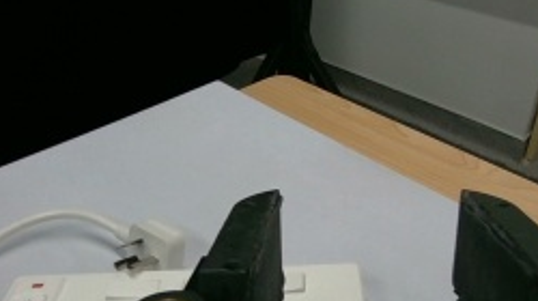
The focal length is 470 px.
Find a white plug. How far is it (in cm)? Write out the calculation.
Location: (156, 246)
Edge pixels: (149, 220), (149, 267)
Apparent size = 267 - 220 = 47 px
Physical size ≈ 3.1 cm
Depth = focal length * physical size / apparent size = 470 * 3.1 / 47 = 31.0 cm
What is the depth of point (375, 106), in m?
1.651
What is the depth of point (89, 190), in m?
0.395
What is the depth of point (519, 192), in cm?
41.8
